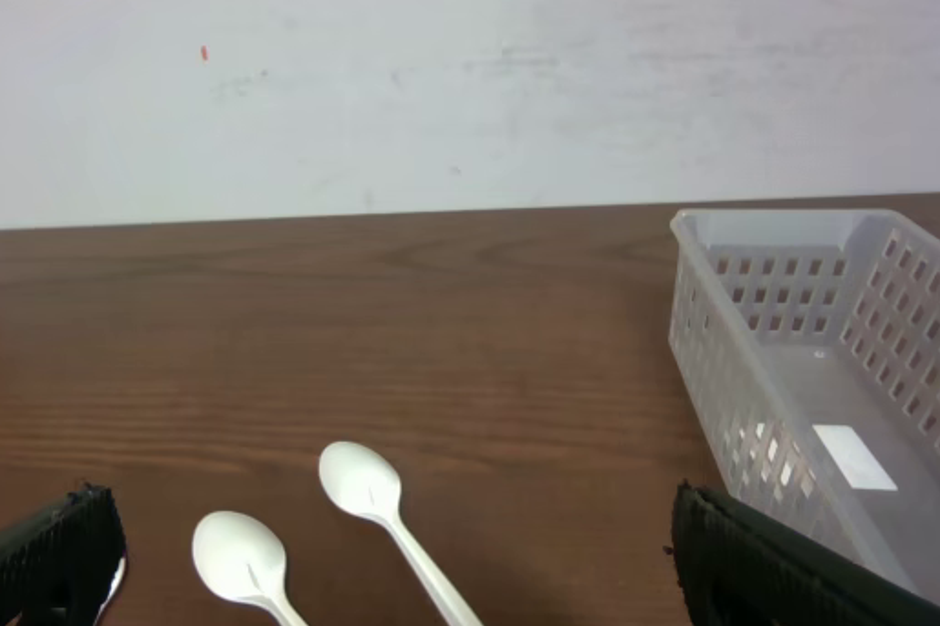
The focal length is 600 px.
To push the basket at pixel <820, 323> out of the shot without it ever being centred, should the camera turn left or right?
left
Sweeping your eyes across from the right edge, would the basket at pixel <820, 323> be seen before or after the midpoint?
before
